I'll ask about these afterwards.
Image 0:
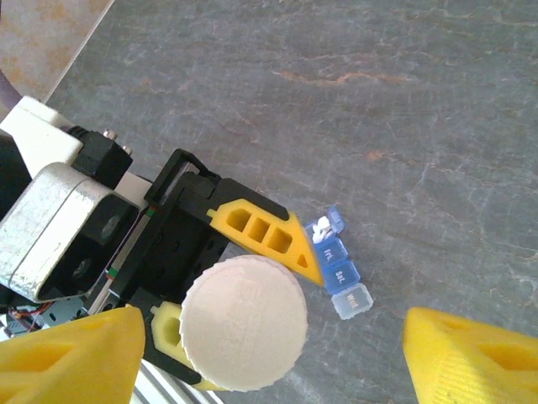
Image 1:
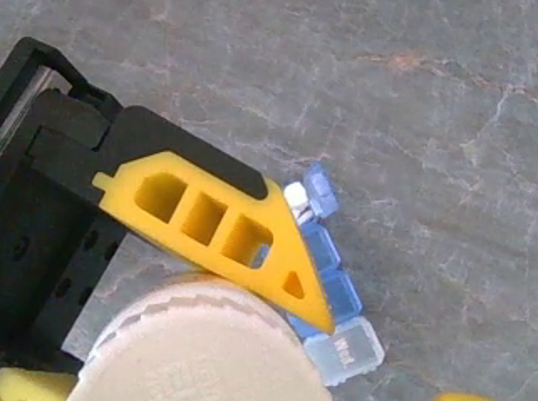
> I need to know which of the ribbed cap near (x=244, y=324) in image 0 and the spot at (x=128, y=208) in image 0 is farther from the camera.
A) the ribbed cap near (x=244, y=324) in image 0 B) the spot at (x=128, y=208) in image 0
B
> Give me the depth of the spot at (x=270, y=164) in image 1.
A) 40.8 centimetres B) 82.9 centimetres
A
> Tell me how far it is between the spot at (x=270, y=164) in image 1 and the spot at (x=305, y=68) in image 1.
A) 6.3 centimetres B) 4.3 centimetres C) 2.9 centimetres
A
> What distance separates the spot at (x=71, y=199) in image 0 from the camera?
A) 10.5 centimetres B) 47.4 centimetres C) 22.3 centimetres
A
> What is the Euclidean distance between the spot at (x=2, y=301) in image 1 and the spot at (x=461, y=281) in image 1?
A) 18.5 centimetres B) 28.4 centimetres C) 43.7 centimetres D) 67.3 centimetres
B
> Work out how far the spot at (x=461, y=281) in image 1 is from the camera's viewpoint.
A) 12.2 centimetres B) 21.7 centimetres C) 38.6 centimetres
C
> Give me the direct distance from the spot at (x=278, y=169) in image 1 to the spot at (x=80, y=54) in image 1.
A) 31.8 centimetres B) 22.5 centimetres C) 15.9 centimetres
C
